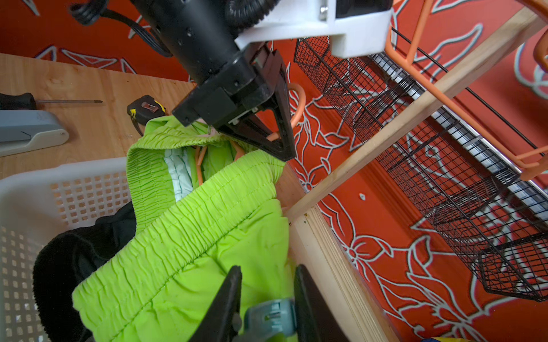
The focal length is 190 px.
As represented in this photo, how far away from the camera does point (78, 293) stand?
0.491ft

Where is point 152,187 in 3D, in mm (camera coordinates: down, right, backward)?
(28, -163, -270)

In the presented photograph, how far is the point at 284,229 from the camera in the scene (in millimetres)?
164

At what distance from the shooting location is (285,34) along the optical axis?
116mm

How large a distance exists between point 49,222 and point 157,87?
43.2 centimetres

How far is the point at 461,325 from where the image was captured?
1.428ft

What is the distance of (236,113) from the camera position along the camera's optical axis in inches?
5.19

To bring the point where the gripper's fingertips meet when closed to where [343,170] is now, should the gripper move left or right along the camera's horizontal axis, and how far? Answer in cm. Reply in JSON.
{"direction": "right", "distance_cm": 13.3}

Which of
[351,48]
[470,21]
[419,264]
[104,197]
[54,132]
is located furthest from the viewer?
[419,264]

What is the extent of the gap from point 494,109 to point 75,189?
70.8 cm

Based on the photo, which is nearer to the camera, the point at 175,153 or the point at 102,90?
the point at 175,153

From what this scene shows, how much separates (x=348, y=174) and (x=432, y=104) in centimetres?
15.5

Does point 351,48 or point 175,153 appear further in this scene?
point 175,153

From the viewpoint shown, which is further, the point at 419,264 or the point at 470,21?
the point at 419,264

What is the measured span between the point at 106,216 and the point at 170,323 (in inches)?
10.47

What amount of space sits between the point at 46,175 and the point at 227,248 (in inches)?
10.04

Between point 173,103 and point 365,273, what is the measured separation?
0.746 meters

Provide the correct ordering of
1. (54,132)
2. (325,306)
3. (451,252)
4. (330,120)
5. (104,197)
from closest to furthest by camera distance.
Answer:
(325,306) → (104,197) → (54,132) → (451,252) → (330,120)

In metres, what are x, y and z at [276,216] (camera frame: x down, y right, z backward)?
(0.040, 0.007, -0.167)

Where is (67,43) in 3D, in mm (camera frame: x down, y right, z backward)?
(-282, -493, -468)

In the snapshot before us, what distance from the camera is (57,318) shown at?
0.211 metres

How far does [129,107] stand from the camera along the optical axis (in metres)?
0.450

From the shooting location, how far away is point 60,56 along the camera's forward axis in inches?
18.85

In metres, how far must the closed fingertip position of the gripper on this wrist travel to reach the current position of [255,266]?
0.059

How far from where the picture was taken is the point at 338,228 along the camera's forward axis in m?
0.619

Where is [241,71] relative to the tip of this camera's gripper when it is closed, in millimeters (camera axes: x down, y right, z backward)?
(-99, -15, -9)

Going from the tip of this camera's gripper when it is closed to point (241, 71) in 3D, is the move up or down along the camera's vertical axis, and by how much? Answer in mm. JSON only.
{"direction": "up", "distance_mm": 99}
